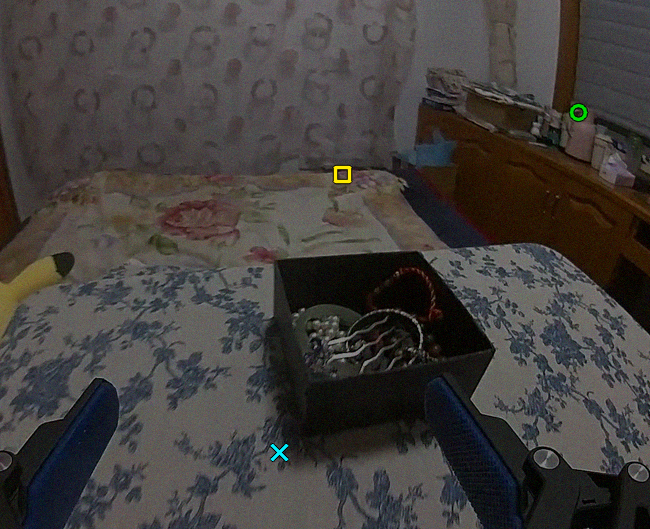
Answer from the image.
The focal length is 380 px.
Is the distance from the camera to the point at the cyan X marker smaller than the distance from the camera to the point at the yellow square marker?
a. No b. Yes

b

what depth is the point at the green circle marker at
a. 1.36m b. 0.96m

a

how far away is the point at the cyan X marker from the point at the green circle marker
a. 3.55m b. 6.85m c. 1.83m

c

